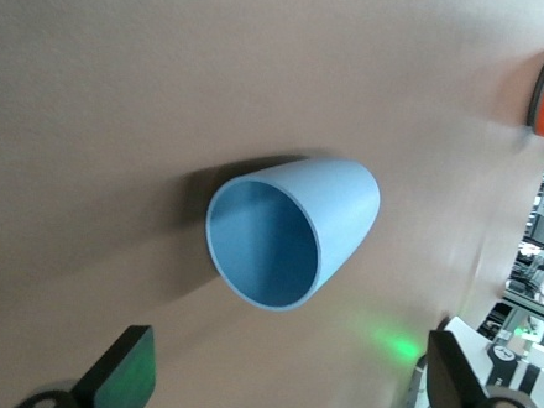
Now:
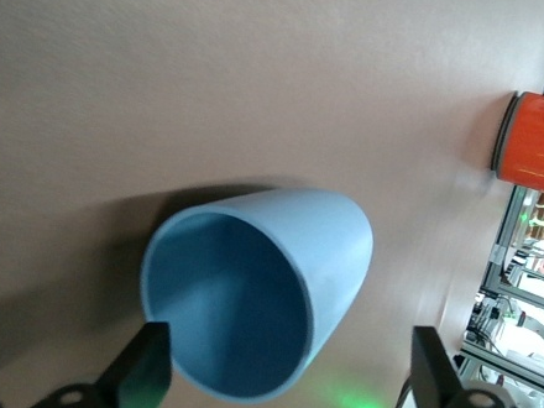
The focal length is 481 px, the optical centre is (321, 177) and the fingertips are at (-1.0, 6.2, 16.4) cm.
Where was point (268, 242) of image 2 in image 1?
[290, 201]
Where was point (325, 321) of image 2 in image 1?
[333, 258]
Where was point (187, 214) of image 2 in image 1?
[234, 182]
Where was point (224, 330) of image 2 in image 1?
[264, 263]
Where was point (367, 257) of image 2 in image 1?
[374, 211]
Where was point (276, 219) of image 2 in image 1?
[297, 184]
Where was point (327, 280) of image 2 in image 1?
[333, 227]
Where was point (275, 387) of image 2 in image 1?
[296, 300]
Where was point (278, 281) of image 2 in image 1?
[299, 227]
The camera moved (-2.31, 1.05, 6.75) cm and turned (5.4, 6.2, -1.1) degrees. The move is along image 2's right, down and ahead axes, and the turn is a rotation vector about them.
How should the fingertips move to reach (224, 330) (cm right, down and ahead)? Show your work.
In image 1: (264, 263)
Lens distortion: small
Corrected for the turn = (264, 263) rotated by (-5.4, -6.2, 1.1) degrees = (206, 311)
Parallax in y = 311 - 330 = -19 px
Pixels from centre = 311 - 177 = 134 px
Depth = (focal length × move down - pixels from centre × move ahead) / parallax = (481 × 1.05 - 134 × 6.75) / (-19) = (505.05 - 904.5) / (-19) = -399.45 / (-19) = 21.0 cm
Right of the camera = (x - centre x) × depth / focal length = (224 - 321) × 21.0 / 481 = -4.2 cm
Down from the camera = (y - centre y) × depth / focal length = (330 - 177) × 21.0 / 481 = 6.7 cm
Offset = (right, down, depth) - fingertips = (-4.2, 6.7, 21.0) - (-1.0, 6.2, 16.4) = (-3.2, 0.5, 4.6) cm
Would closing now pinch that exact spot? no
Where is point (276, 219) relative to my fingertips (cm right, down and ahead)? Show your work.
In image 1: (297, 184)
Lens distortion: small
Corrected for the turn = (297, 184) rotated by (-5.4, -6.2, 1.1) degrees = (243, 229)
Parallax in x = 243 - 276 = -33 px
Pixels from centre = 243 - 321 = -78 px
Depth = (focal length × move right - pixels from centre × move ahead) / parallax = (481 × (-2.31) - (-78) × 6.75) / (-33) = (-1111.11 - (-526.5)) / (-33) = -584.61 / (-33) = 17.7 cm
Right of the camera = (x - centre x) × depth / focal length = (276 - 321) × 17.7 / 481 = -1.7 cm
Down from the camera = (y - centre y) × depth / focal length = (219 - 177) × 17.7 / 481 = 1.5 cm
Offset = (right, down, depth) - fingertips = (-1.7, 1.5, 17.7) - (-1.0, 6.2, 16.4) = (-0.7, -4.7, 1.3) cm
Would closing now pinch that exact spot? no
